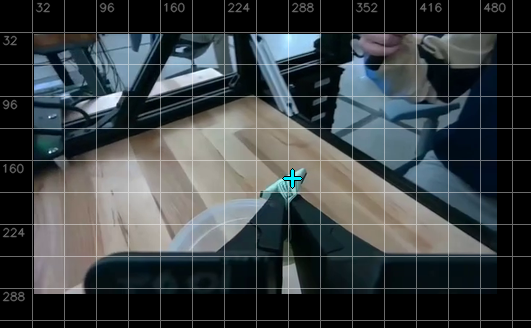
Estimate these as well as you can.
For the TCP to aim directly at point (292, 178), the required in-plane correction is 0.1 in right and 0.4 in up.
